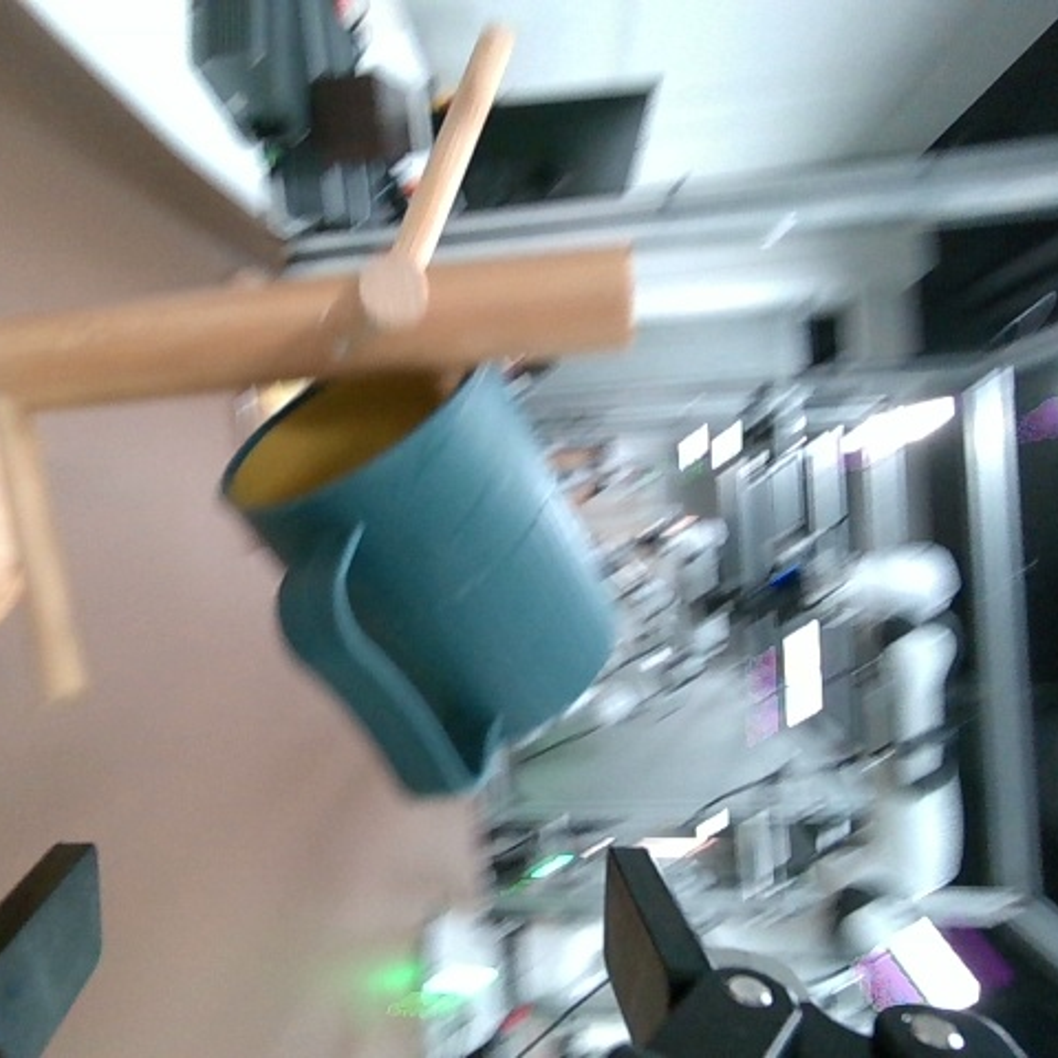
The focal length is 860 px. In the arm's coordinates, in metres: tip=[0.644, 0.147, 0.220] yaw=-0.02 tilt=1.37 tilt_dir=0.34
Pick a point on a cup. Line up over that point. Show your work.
Cup: at (444, 600)
Going straight down, the gripper lands: left of the image
Offset right in the image ≈ 0.025 m
Offset up in the image ≈ 0.056 m
Image right, in the arm's axes = (cos(yaw), sin(yaw)) = (cos(-0.02), sin(-0.02)) = (1.000, -0.020)
Image up, in the arm's axes = (-sin(yaw), cos(yaw)) = (0.020, 1.000)
Move = offset right × image right + offset up × image up = 0.025 × (1.000, -0.020) + 0.056 × (0.020, 1.000) = (0.026, 0.056) m
Target = tip + move = (0.644, 0.147) + (0.026, 0.056) = (0.670, 0.203) m
Length of the move = √(0.026² + 0.056²) = 0.062 m
Already lined up (within 0.02 m)? 0.062 ≥ 0.02, so no
